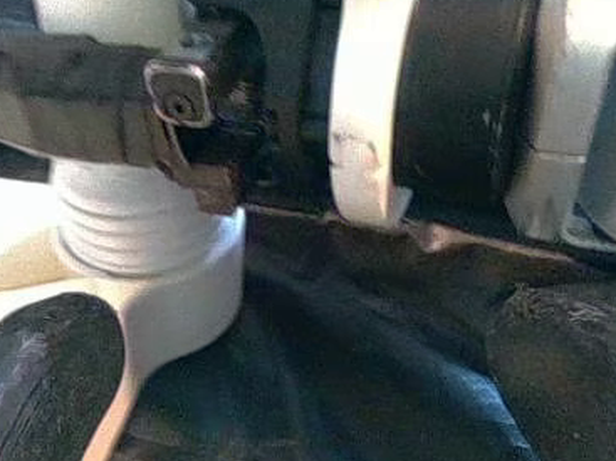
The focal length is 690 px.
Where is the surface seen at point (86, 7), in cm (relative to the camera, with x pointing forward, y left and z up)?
(13.1, 4.4, 4.4)

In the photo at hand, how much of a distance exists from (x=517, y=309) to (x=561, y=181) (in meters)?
0.02

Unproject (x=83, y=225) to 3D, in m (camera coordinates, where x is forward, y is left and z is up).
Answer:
(0.168, 0.057, 0.001)

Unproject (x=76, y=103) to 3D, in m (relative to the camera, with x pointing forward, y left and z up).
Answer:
(0.121, 0.042, 0.023)

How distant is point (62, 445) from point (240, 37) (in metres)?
0.07

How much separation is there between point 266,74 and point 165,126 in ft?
0.07

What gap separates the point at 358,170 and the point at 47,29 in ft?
0.25

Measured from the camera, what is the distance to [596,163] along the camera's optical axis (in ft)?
0.35

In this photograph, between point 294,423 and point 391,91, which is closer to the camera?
point 391,91

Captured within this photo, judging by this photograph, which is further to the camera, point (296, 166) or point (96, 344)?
point (296, 166)

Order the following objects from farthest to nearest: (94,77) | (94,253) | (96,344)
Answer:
(94,253) → (94,77) → (96,344)

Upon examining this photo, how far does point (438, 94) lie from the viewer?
104 mm

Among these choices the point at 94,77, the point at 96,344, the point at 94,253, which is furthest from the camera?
the point at 94,253

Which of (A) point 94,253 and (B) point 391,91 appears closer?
(B) point 391,91

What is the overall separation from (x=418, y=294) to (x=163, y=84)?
126 mm

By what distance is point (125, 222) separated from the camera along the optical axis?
0.536 feet

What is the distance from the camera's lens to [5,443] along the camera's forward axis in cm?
6.3

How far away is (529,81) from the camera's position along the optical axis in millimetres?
104

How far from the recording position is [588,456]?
0.08 metres

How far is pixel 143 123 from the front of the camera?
0.12 metres

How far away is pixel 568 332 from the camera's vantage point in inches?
3.32

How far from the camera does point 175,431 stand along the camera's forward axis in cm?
17.5

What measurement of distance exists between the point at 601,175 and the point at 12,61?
0.10 meters
